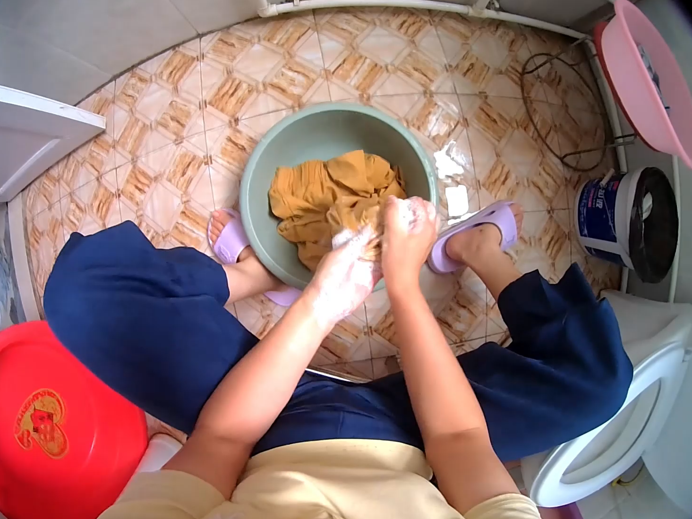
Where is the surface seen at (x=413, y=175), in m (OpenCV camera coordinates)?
(0.140, -0.173, 0.567)

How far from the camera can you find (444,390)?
0.307m

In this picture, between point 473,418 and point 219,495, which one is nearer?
point 219,495

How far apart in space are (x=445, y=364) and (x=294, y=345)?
0.184 meters

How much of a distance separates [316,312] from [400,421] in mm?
190

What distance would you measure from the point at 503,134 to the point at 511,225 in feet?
0.776

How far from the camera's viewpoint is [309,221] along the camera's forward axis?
0.565 meters

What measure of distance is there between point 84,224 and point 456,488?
1.050 m

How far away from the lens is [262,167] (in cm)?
49.2

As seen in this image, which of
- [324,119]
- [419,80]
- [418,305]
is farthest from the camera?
[419,80]

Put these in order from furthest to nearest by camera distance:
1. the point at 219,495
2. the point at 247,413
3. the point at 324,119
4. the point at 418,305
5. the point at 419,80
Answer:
the point at 419,80
the point at 324,119
the point at 418,305
the point at 247,413
the point at 219,495

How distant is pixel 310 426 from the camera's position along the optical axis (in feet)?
0.984

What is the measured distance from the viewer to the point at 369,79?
571 mm

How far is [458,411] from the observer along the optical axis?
29.6 cm

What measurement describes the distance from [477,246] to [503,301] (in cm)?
14.2

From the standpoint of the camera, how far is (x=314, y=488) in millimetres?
186

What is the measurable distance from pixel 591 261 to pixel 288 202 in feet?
2.861

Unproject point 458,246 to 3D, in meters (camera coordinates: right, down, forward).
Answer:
(0.237, -0.029, 0.578)

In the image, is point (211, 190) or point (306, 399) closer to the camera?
point (306, 399)

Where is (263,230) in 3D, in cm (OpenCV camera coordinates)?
(-15.4, -5.6, 53.1)

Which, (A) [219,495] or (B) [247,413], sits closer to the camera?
(A) [219,495]

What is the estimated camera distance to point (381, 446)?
0.289 m

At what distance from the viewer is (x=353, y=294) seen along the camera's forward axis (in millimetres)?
363
